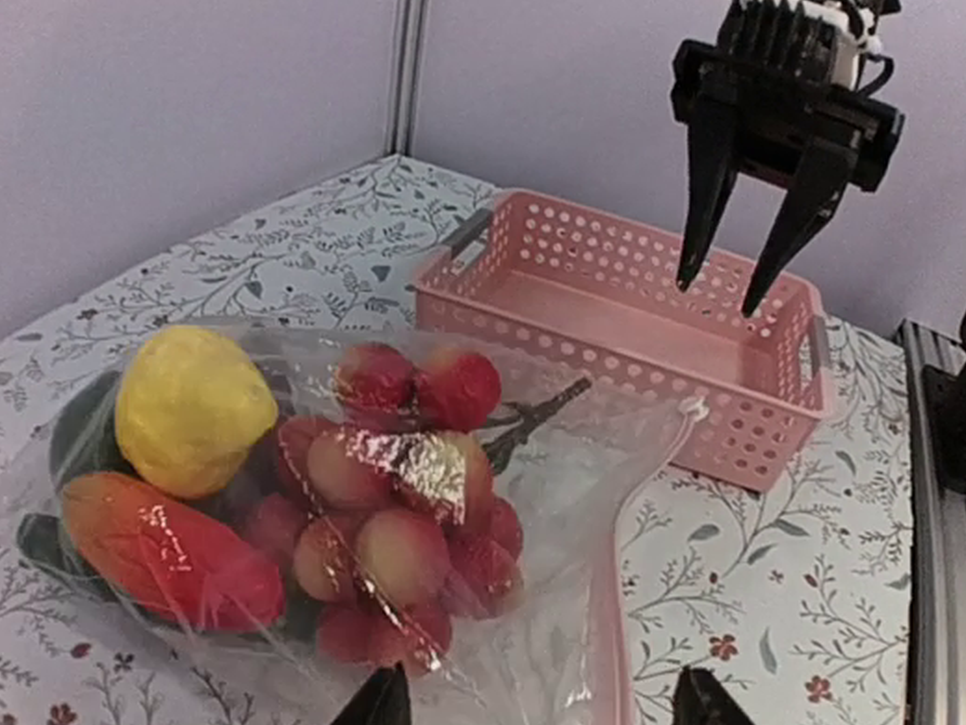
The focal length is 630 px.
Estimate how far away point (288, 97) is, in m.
0.64
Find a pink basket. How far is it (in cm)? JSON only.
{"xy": [569, 283], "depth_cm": 59.4}
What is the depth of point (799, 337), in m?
0.50
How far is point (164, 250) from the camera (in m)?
0.56
